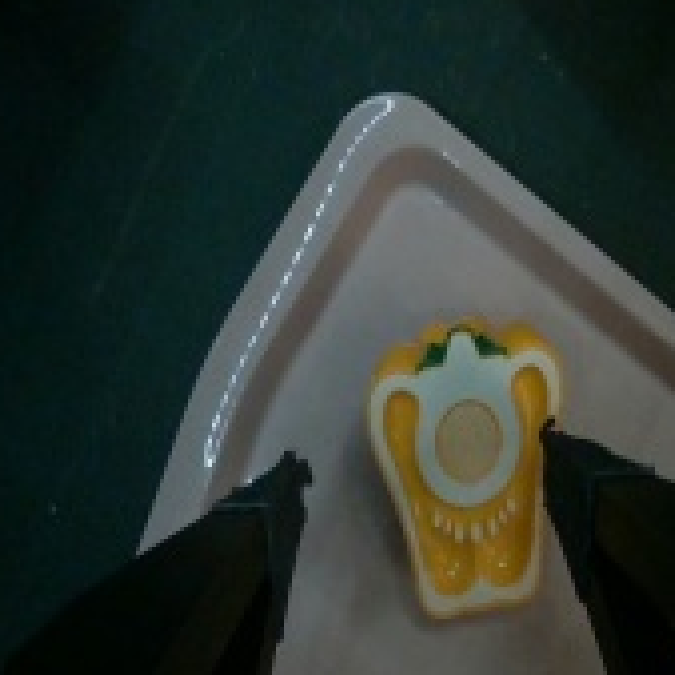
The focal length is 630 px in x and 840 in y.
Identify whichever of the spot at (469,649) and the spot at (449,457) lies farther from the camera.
The spot at (469,649)
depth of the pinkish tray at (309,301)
7 inches
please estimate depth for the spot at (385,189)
7 inches
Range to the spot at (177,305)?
7 inches
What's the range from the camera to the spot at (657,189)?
7 inches
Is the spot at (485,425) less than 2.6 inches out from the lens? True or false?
False
